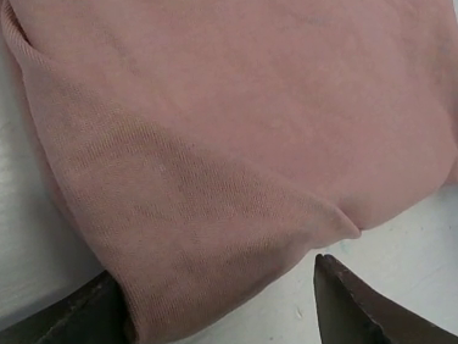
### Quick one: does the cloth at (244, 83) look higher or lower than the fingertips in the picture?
higher

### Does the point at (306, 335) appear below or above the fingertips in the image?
below

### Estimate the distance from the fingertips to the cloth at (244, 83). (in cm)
6.9

